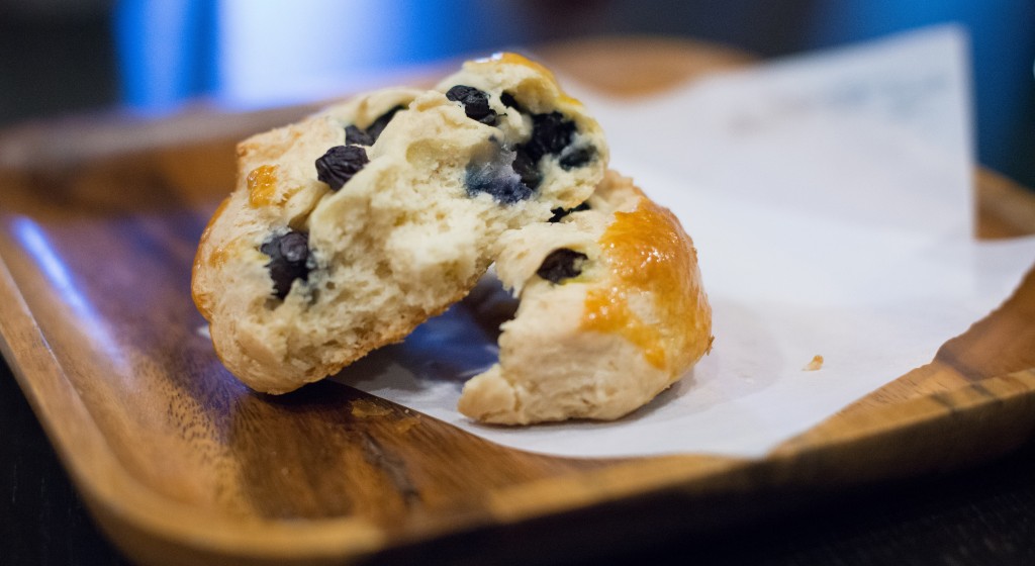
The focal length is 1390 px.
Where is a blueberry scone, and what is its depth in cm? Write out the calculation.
Position in the image: (384, 215)
Edge pixels: (210, 323), (576, 100)
Apparent span = √((576 - 210)² + (323 - 100)²) = 429 px
Real span ≈ 7.5 cm
Distance = focal length · real span / apparent span = 1390 · 7.5 / 429 = 24.3 cm
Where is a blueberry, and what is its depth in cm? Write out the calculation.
Position in the image: (287, 260)
Edge pixels: (281, 298), (292, 230)
Apparent span = √((292 - 281)² + (298 - 230)²) = 69 px
Real span ≈ 1.2 cm
Distance = focal length · real span / apparent span = 1390 · 1.2 / 69 = 24.2 cm
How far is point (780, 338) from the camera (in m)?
0.271
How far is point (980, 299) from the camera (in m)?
0.286
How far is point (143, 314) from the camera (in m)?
0.280
